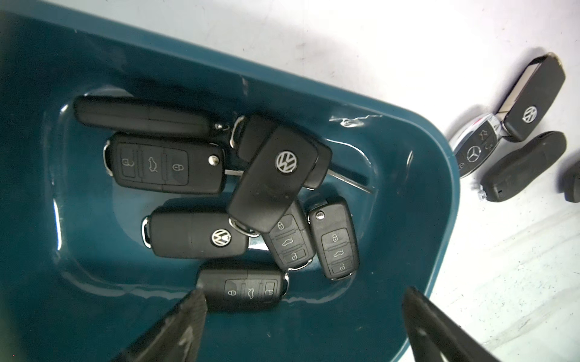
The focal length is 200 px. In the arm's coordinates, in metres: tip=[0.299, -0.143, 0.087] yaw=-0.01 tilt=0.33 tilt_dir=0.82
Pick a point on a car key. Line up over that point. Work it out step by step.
Car key: at (329, 217)
Going straight down, the gripper lands at: (283, 240)
Error right in the picture ≈ 0.034 m
Error up in the picture ≈ 0.012 m
Picture right, in the arm's axes = (cos(yaw), sin(yaw)) = (cos(-0.01), sin(-0.01)) = (1.000, -0.010)
Picture up, in the arm's axes = (-sin(yaw), cos(yaw)) = (0.010, 1.000)
Move = error right · picture right + error up · picture up = 0.034 · (1.000, -0.010) + 0.012 · (0.010, 1.000) = (0.034, 0.012) m
Target = tip + move = (0.299, -0.143) + (0.034, 0.012) = (0.333, -0.131) m
Length of the move = √(0.034² + 0.012²) = 0.036 m
Lined up before the move (within 0.02 m)? 0.036 ≥ 0.02, so no
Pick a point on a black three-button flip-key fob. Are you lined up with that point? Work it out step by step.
Black three-button flip-key fob: at (182, 234)
Going straight down, the gripper lands at: (283, 240)
Error right in the picture ≈ -0.065 m
Error up in the picture ≈ 0.011 m
Picture right, in the arm's axes = (cos(yaw), sin(yaw)) = (cos(-0.01), sin(-0.01)) = (1.000, -0.010)
Picture up, in the arm's axes = (-sin(yaw), cos(yaw)) = (0.010, 1.000)
Move = error right · picture right + error up · picture up = -0.065 · (1.000, -0.010) + 0.011 · (0.010, 1.000) = (-0.065, 0.012) m
Target = tip + move = (0.299, -0.143) + (-0.065, 0.012) = (0.234, -0.131) m
Length of the move = √((-0.065)² + 0.012²) = 0.066 m
Lined up (within 0.02 m)? 0.066 ≥ 0.02, so no
